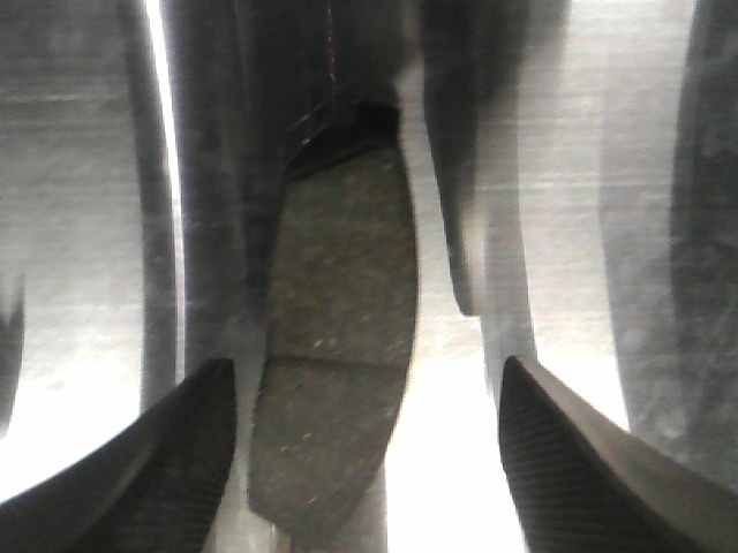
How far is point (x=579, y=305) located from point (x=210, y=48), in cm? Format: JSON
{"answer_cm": 10.8}

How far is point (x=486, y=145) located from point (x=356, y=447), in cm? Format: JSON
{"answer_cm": 7.5}

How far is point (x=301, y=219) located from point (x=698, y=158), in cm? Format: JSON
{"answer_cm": 9.3}

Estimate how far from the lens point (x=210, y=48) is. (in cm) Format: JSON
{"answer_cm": 12.5}

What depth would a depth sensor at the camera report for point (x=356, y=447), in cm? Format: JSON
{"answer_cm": 12.8}

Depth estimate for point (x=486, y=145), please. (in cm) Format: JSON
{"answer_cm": 13.3}

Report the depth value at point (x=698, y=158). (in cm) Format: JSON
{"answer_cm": 13.3}

